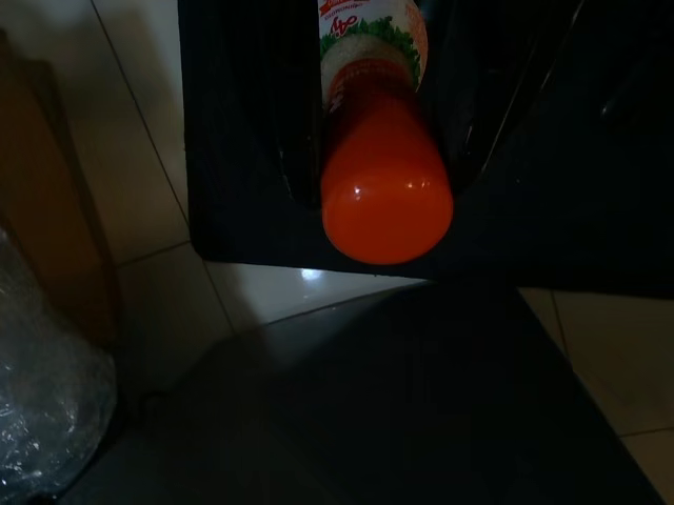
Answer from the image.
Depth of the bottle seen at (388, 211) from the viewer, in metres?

0.073 metres, roughly.

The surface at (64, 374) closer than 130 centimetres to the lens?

Yes.

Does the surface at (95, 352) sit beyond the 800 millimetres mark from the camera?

No.

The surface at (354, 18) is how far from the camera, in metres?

Its depth is about 0.113 metres.

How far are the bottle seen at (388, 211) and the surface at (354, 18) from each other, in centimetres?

Best guess: 7.0 centimetres.

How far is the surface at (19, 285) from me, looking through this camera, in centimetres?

About 52.3 centimetres.

